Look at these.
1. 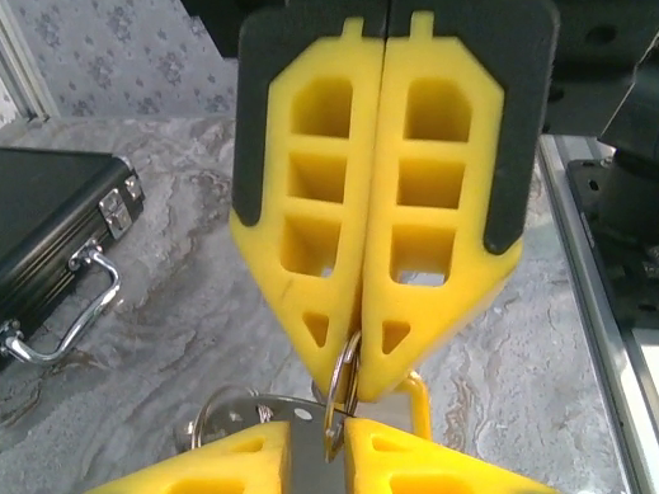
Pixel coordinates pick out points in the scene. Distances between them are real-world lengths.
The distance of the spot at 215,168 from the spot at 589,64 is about 470mm.
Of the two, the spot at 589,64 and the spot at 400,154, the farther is the spot at 589,64.
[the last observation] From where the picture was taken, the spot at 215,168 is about 545mm away.
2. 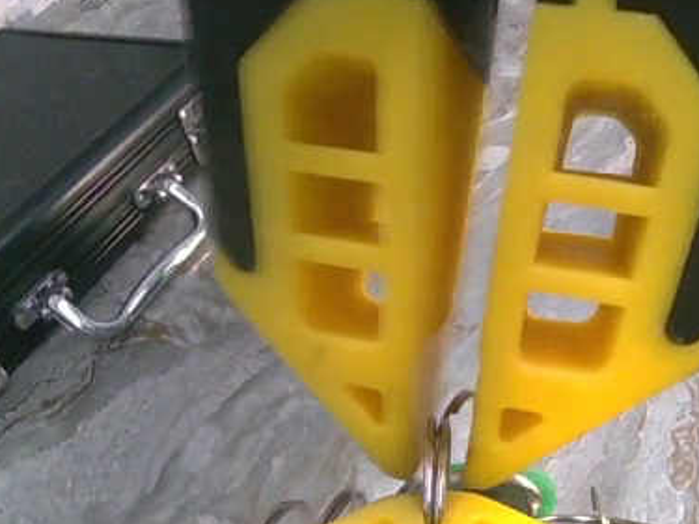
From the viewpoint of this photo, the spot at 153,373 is 367mm away.
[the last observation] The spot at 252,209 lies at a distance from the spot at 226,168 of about 5mm.
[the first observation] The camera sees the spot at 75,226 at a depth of 394mm.
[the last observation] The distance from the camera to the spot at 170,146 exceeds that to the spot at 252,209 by 358mm.
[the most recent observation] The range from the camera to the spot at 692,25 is 63mm.
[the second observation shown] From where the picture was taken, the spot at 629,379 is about 81mm away.
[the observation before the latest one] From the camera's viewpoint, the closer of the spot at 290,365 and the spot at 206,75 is the spot at 290,365.
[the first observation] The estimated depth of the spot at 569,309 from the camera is 352mm.
